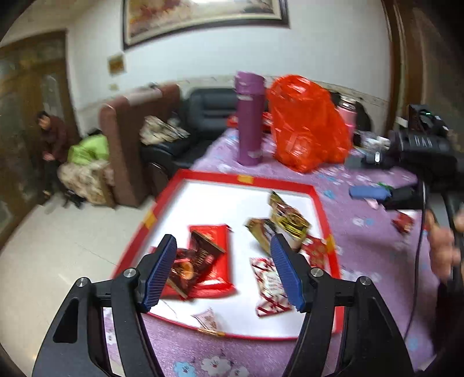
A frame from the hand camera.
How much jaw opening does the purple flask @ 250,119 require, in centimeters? The purple flask @ 250,119: about 5.6 centimeters.
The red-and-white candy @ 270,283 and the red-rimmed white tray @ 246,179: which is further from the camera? The red-rimmed white tray is the more distant one.
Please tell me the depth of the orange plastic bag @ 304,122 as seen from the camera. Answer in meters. Close to 0.378 meters.
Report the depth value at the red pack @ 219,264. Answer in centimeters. 19.0 centimeters or so.
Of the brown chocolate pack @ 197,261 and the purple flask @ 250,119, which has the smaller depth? That would be the brown chocolate pack.
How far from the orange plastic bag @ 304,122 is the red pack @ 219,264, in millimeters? Looks like 371 millimeters.
